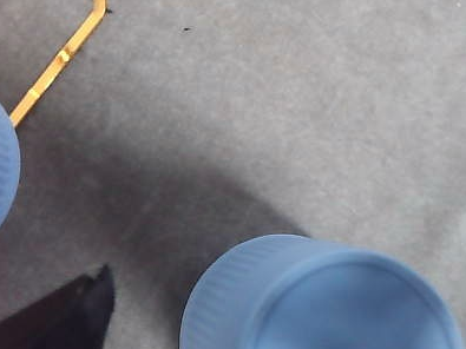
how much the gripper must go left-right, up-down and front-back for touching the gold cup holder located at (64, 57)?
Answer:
left: 0.114 m / up: 0.022 m / forward: 0.152 m
